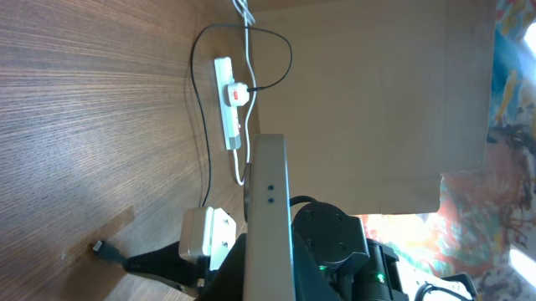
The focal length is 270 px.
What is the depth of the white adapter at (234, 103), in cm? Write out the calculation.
Real size ~ 19.9 cm
Endpoints: (228, 57), (240, 146)
Size in the image = sqrt((240 - 228)**2 + (146 - 57)**2) = 90 px
Depth = focal length * real size / size in the image = 270 * 19.9 / 90 = 59.7 cm
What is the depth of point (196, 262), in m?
0.209
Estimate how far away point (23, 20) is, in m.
0.190
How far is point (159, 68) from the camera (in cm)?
35.7
